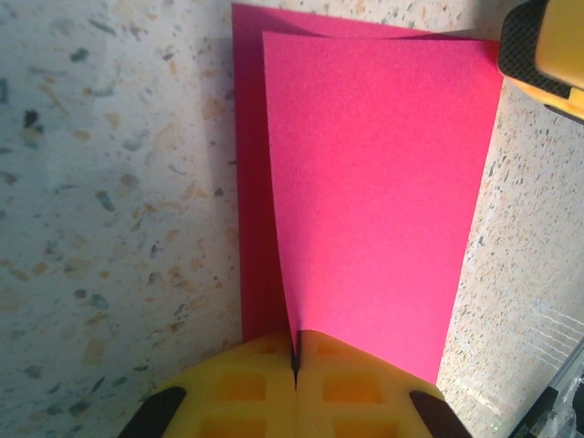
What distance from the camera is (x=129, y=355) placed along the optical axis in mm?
67

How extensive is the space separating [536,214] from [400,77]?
0.483 ft

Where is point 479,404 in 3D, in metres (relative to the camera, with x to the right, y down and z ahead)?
(0.131, 0.130, 0.245)

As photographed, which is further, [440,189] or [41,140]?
[440,189]

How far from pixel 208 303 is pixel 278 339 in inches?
0.76

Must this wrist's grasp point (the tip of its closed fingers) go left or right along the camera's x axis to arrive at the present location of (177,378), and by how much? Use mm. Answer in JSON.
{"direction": "left", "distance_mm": 22}

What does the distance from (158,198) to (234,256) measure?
21 mm

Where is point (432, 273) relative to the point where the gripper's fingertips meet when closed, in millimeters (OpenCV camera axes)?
(51, -14, 39)

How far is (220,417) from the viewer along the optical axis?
0.183ft

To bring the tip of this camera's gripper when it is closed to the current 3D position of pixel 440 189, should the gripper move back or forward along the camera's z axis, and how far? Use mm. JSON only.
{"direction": "forward", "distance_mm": 21}

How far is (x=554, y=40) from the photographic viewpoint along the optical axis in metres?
0.071

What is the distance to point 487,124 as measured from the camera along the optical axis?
4.69 inches

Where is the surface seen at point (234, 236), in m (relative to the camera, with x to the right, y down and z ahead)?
(-0.012, 0.004, 0.073)

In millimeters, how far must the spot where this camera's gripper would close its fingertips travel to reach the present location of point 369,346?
37

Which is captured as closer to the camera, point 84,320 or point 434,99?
point 84,320

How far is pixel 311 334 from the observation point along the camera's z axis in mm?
85

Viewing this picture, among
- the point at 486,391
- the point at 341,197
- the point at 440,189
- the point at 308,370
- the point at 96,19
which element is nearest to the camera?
the point at 96,19

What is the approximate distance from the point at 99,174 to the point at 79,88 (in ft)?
0.041

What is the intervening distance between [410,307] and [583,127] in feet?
0.486

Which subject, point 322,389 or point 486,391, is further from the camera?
point 486,391

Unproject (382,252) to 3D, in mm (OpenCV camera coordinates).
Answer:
(27, 10, 107)

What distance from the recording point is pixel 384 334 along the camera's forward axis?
124 millimetres

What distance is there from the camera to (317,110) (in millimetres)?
74

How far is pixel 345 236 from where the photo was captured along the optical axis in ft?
0.307

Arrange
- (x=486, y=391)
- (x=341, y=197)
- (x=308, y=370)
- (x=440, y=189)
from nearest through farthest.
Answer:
(x=308, y=370) < (x=341, y=197) < (x=440, y=189) < (x=486, y=391)

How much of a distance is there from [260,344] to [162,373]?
2.1cm

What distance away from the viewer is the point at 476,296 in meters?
0.170
